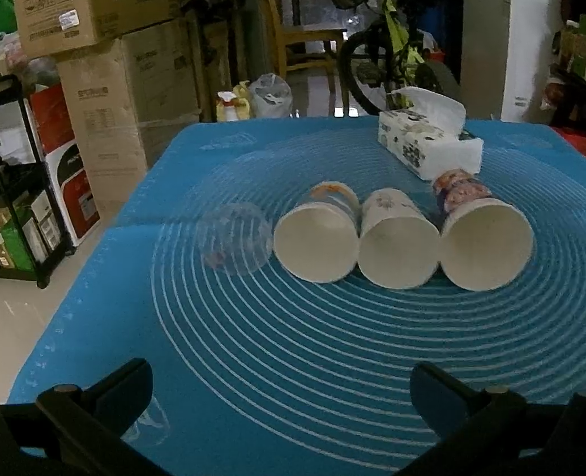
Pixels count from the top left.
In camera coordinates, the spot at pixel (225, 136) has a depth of 25.0 in.
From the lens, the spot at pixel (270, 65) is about 81.8 in away.
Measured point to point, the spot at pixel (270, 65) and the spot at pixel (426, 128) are 71.0 in apart.
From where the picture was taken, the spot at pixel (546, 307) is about 11.6 in away.
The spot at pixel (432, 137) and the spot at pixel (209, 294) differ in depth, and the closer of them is the spot at pixel (209, 294).
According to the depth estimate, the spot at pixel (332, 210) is 12.2 in from the camera.
